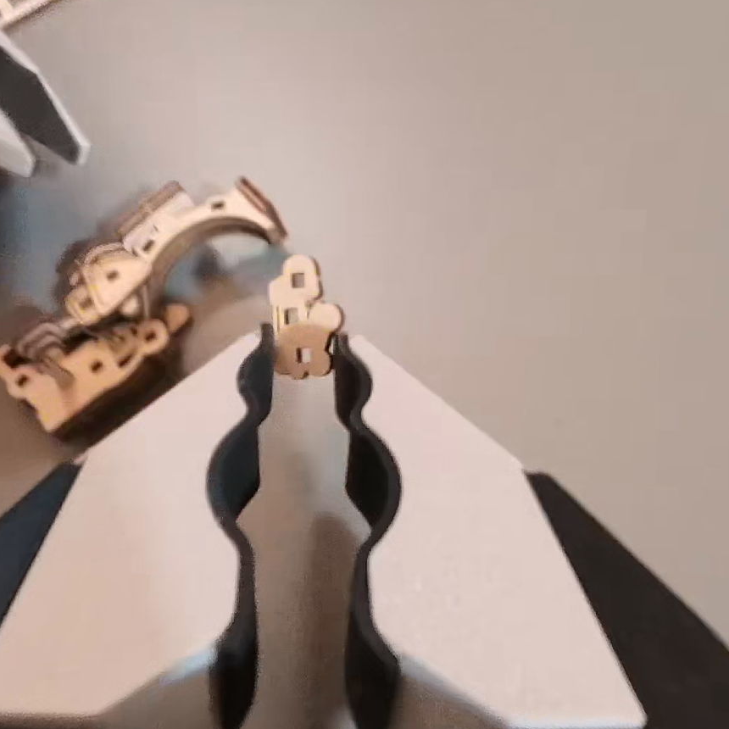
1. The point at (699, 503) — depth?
15.7 centimeters
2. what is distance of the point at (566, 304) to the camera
18.2 centimeters
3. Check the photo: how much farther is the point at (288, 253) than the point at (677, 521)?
4.6 centimeters
